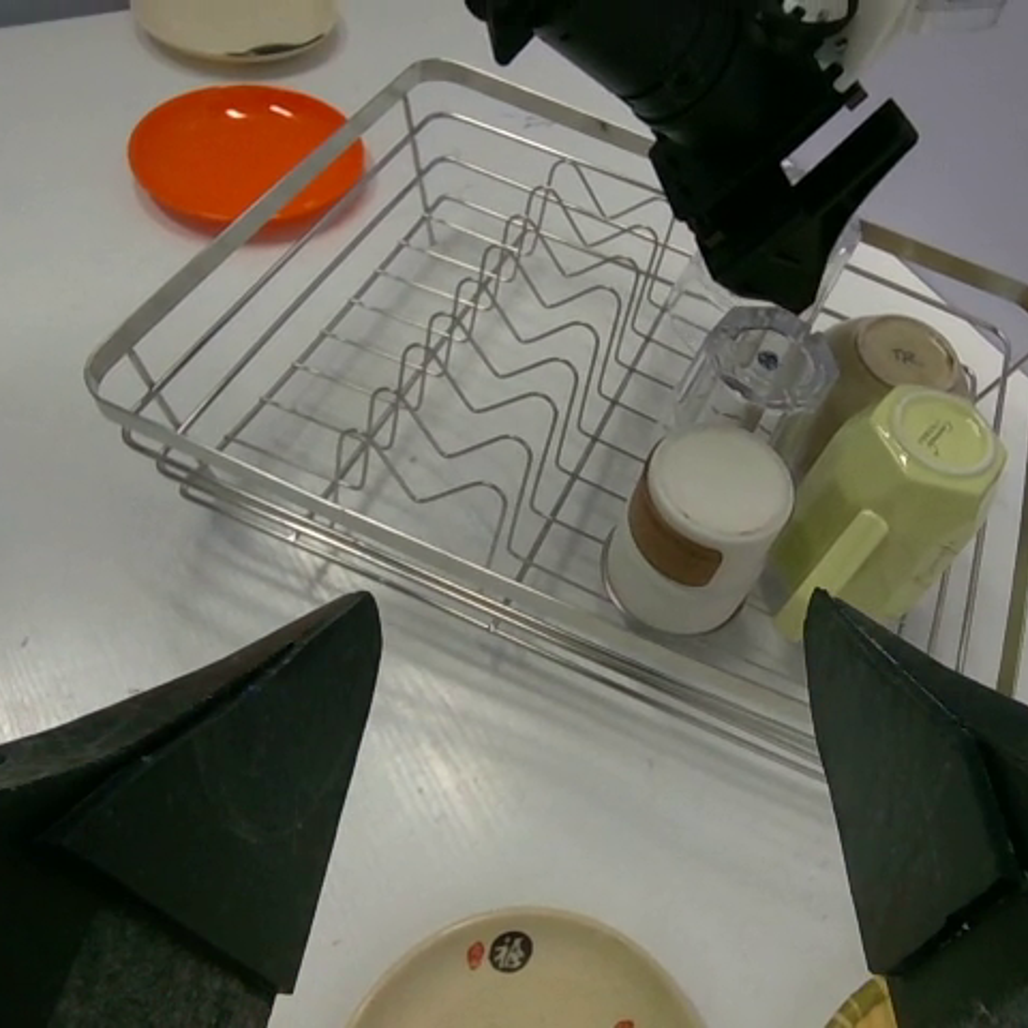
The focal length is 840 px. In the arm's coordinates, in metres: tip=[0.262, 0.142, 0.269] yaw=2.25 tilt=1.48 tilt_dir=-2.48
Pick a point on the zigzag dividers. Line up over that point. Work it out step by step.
Zigzag dividers: at (495, 354)
Where the gripper would land: (509, 891)
Gap right in the image ~ -0.032 m
Gap up in the image ~ 0.309 m
Image right, in the arm's axes = (cos(yaw), sin(yaw)) = (cos(2.25), sin(2.25)) = (-0.628, 0.778)
Image up, in the arm's axes = (-sin(yaw), cos(yaw)) = (-0.778, -0.628)
Move = gap right * image right + gap up * image up = -0.032 * (-0.628, 0.778) + 0.309 * (-0.778, -0.628) = (-0.220, -0.219) m
Target = tip + move = (0.262, 0.142) + (-0.220, -0.219) = (0.042, -0.077) m
Distance to move = sqrt((-0.220)**2 + (-0.219)**2) = 0.310 m
Lined up to begin with (within 0.02 m)? 0.310 >= 0.02, so no
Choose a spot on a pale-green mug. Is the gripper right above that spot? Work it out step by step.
Pale-green mug: at (906, 472)
Where the gripper would land: (509, 891)
Gap right in the image ~ 0.150 m
Gap up in the image ~ 0.146 m
Image right, in the arm's axes = (cos(yaw), sin(yaw)) = (cos(2.25), sin(2.25)) = (-0.628, 0.778)
Image up, in the arm's axes = (-sin(yaw), cos(yaw)) = (-0.778, -0.628)
Move = gap right * image right + gap up * image up = 0.150 * (-0.628, 0.778) + 0.146 * (-0.778, -0.628) = (-0.208, 0.025) m
Target = tip + move = (0.262, 0.142) + (-0.208, 0.025) = (0.054, 0.167) m
Distance to move = sqrt((-0.208)**2 + 0.025**2) = 0.209 m
Lined up (within 0.02 m)? 0.209 >= 0.02, so no
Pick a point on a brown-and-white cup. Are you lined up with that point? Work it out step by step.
Brown-and-white cup: at (705, 525)
Where the gripper would land: (509, 891)
Gap right in the image ~ 0.066 m
Gap up in the image ~ 0.123 m
Image right, in the arm's axes = (cos(yaw), sin(yaw)) = (cos(2.25), sin(2.25)) = (-0.628, 0.778)
Image up, in the arm's axes = (-sin(yaw), cos(yaw)) = (-0.778, -0.628)
Move = gap right * image right + gap up * image up = 0.066 * (-0.628, 0.778) + 0.123 * (-0.778, -0.628) = (-0.137, -0.026) m
Target = tip + move = (0.262, 0.142) + (-0.137, -0.026) = (0.125, 0.116) m
Distance to move = sqrt((-0.137)**2 + (-0.026)**2) = 0.139 m
Lined up (within 0.02 m)? 0.139 >= 0.02, so no
